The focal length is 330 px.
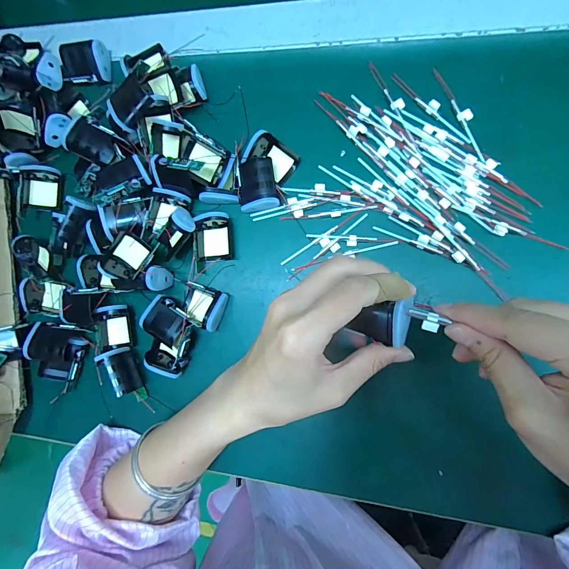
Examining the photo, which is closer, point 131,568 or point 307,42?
point 131,568

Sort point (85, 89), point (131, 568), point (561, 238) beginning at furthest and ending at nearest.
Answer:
point (85, 89) > point (561, 238) > point (131, 568)

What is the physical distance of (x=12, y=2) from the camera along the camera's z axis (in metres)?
0.572

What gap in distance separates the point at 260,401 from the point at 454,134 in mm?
264

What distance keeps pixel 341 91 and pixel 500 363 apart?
25.9cm

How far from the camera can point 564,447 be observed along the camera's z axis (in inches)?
5.57

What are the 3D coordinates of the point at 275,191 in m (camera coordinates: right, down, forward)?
(-0.008, -0.082, 0.293)

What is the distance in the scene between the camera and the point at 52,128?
0.322 meters

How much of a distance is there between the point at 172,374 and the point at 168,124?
0.730ft

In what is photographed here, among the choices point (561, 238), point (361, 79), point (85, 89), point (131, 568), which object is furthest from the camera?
point (85, 89)

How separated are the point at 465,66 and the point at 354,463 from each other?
0.347 meters

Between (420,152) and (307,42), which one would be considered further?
(307,42)

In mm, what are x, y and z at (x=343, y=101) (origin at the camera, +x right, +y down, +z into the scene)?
(53, -165, 297)

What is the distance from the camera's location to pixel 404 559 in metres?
0.249

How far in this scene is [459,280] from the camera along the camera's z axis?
27.0cm

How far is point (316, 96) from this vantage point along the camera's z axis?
0.992ft

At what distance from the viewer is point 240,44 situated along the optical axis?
0.322 meters

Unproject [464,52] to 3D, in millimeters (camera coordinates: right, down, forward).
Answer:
(155, -200, 285)

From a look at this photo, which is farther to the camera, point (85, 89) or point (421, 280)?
point (85, 89)

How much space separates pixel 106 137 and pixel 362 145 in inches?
9.55

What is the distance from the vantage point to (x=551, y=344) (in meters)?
0.143

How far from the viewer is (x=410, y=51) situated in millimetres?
292

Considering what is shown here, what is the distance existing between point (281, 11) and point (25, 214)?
0.327m
